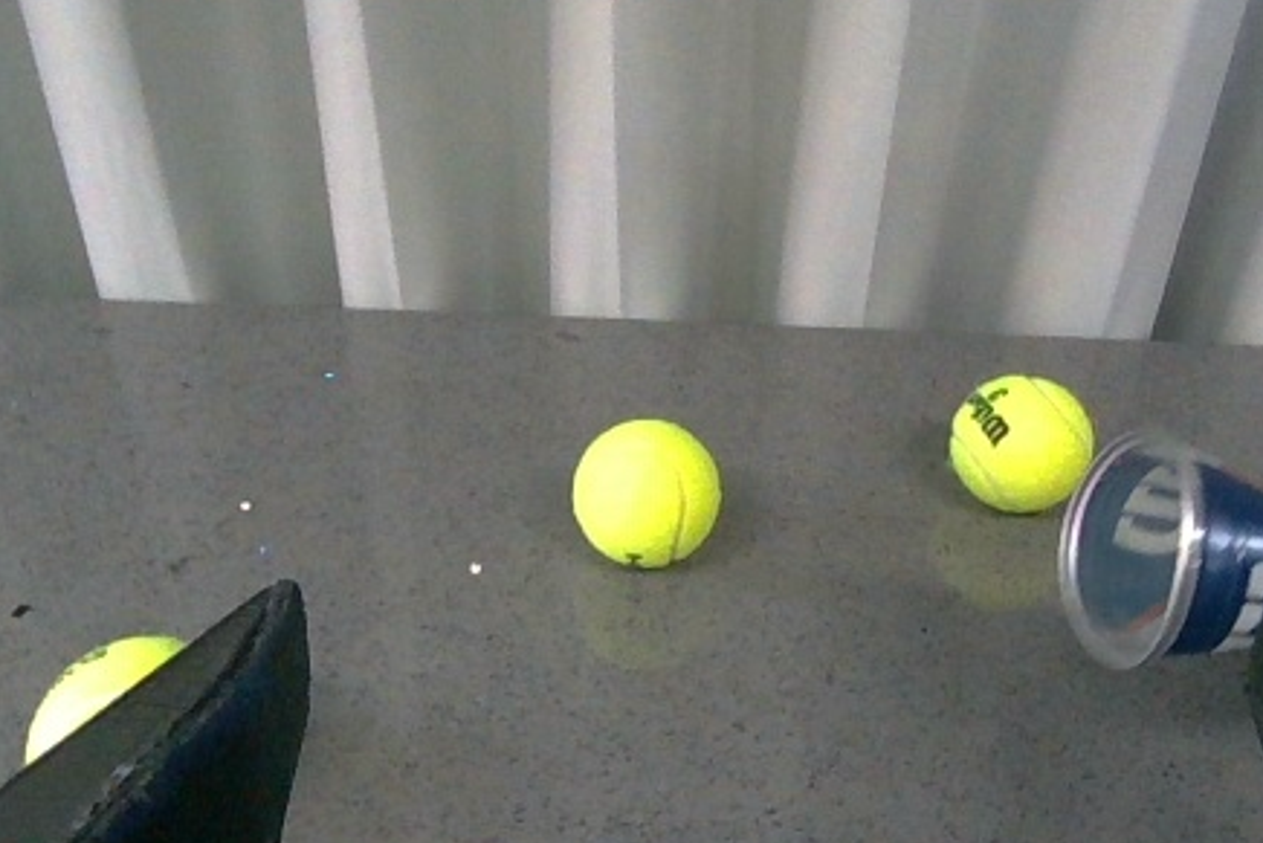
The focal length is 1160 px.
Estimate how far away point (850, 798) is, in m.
0.43
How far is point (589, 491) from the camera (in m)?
0.52
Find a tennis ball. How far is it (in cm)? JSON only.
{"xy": [650, 491], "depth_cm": 50.7}
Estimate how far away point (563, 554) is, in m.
0.54
